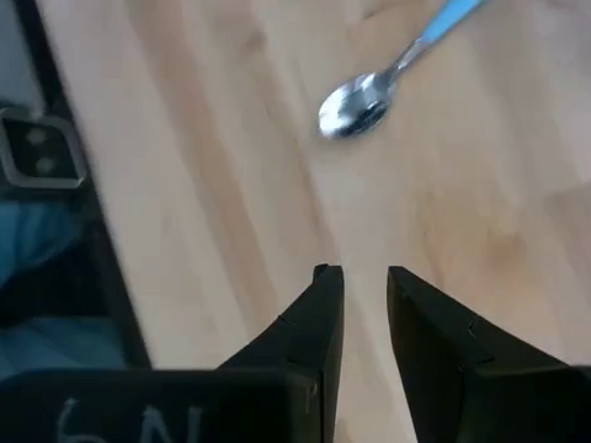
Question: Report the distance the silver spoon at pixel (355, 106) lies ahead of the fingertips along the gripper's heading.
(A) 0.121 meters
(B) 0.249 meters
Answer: (A)

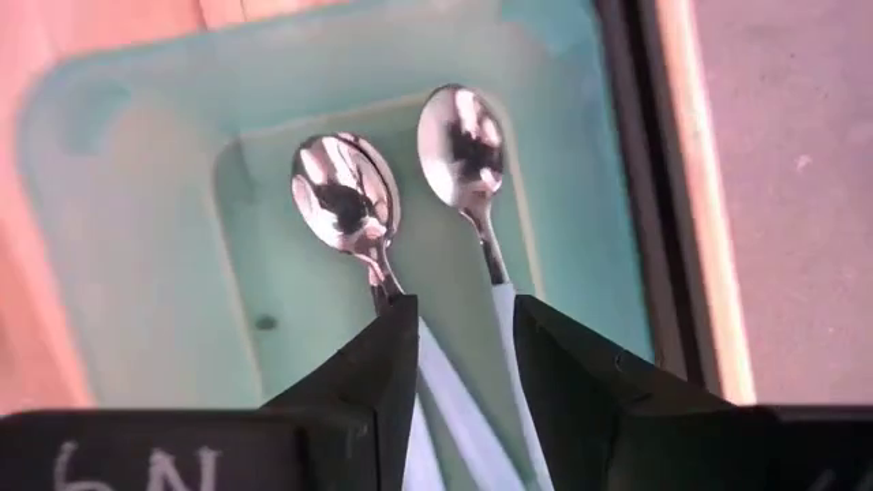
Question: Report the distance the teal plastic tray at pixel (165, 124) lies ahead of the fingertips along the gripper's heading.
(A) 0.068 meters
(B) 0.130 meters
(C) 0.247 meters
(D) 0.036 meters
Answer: (A)

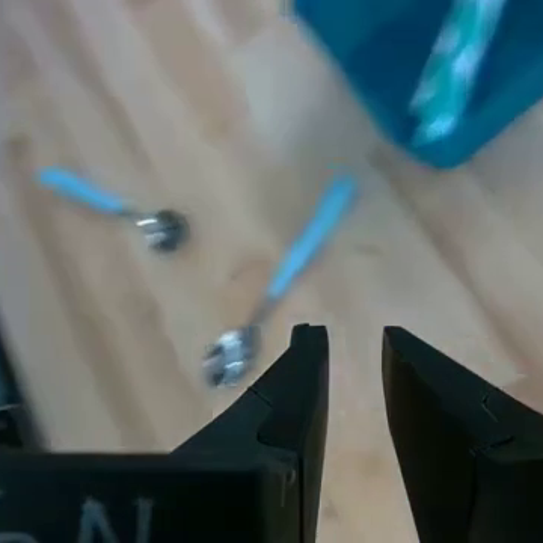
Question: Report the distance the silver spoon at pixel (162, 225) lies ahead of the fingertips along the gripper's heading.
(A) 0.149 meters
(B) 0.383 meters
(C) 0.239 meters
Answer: (C)

